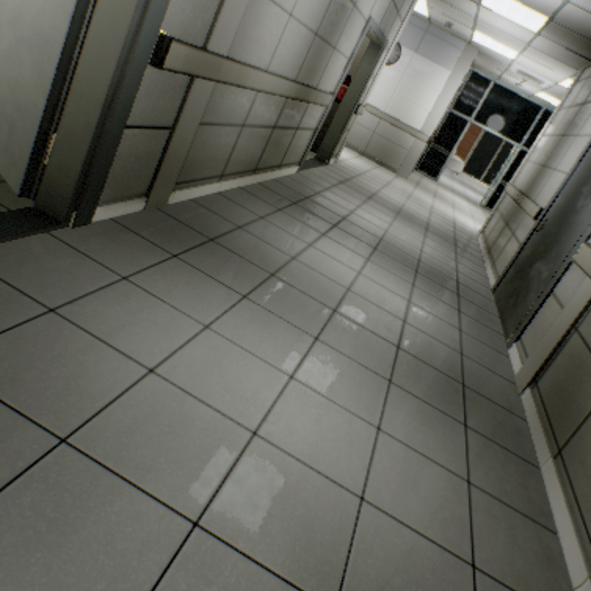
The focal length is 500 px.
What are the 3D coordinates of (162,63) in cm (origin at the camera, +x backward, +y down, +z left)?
(-269, -127, 71)

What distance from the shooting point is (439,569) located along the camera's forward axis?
75.8 inches

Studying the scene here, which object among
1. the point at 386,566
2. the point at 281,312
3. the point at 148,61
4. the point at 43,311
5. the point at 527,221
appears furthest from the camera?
the point at 527,221

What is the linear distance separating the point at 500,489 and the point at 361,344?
1137mm

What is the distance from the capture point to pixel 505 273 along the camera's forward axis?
581 centimetres

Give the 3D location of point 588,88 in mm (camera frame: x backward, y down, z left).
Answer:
(-6659, -2987, -4230)

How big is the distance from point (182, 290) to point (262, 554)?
1.52m

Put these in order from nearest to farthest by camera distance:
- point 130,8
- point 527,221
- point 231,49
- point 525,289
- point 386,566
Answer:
point 386,566, point 130,8, point 231,49, point 525,289, point 527,221

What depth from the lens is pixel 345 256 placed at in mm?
4613

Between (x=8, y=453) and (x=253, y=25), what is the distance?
3048mm

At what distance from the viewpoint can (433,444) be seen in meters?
2.61

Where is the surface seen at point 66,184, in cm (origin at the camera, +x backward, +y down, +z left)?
(-274, -61, 121)

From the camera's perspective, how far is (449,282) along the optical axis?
5432 mm

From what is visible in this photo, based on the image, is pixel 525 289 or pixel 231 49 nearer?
pixel 231 49

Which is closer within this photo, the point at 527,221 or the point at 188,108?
the point at 188,108

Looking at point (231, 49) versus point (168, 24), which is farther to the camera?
point (231, 49)

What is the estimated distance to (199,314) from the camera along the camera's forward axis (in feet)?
8.86

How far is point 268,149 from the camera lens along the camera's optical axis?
207 inches

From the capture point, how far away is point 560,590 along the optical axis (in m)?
2.10

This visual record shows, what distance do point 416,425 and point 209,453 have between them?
1.23 m

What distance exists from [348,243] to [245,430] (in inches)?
125

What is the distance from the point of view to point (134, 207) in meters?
3.38

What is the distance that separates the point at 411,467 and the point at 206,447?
99cm
